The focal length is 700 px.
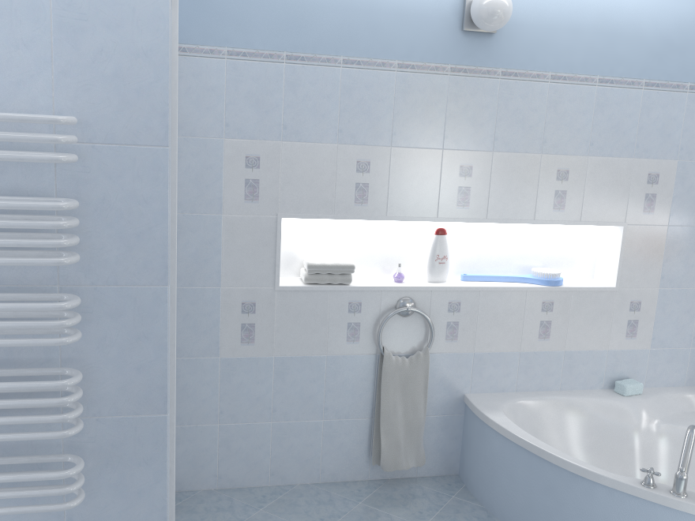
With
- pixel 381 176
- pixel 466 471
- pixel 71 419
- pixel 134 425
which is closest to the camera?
pixel 71 419

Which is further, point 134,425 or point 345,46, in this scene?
point 345,46

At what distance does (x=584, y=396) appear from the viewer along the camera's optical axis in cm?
364

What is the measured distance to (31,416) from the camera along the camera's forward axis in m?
1.54

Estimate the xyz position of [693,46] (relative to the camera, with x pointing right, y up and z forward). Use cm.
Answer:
(170, 105, 350)

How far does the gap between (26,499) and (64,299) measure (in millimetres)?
535

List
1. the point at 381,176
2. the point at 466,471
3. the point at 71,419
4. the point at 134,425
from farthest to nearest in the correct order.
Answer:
the point at 466,471
the point at 381,176
the point at 134,425
the point at 71,419

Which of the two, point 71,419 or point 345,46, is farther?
point 345,46

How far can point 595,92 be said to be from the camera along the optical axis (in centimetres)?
342

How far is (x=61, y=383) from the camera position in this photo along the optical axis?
1.54 metres

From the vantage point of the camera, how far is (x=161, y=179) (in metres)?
1.64

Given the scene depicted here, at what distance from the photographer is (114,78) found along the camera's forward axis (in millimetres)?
1577

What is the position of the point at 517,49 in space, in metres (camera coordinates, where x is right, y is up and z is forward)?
(0.79, 0.98, 3.29)

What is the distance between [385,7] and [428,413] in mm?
1952

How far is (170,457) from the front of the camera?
199 centimetres

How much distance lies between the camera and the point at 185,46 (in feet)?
9.66

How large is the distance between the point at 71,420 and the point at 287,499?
1858 millimetres

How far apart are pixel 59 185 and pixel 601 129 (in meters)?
2.71

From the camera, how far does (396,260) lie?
3.55 meters

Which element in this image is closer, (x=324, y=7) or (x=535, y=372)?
(x=324, y=7)

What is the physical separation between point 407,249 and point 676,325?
60.2 inches

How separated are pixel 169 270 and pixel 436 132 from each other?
74.7 inches

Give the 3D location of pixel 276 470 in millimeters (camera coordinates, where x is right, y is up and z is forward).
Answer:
(-350, -1026, 3404)
